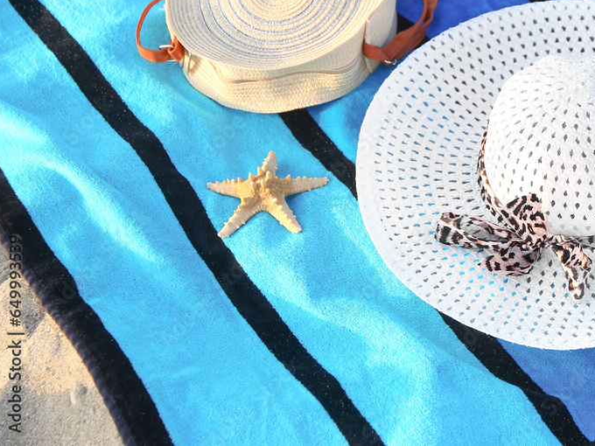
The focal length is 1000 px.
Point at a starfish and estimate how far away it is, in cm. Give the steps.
Location: (264, 195)
Opposite edges: (214, 191), (326, 181)
Size in pixels = sqrt((326 - 214)^2 + (191 - 181)^2) = 112 px
Physical size: about 11.8 cm
Depth = focal length * physical size / size in pixels = 1000 * 11.8 / 112 = 105.4 cm
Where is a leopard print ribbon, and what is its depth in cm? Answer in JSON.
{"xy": [536, 233], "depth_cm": 85.7}
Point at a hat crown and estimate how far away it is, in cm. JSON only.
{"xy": [579, 143], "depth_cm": 85.1}
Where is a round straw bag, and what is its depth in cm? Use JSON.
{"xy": [288, 7], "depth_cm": 111.6}
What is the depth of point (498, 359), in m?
0.989
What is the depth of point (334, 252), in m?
1.049
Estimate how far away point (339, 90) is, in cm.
113.1
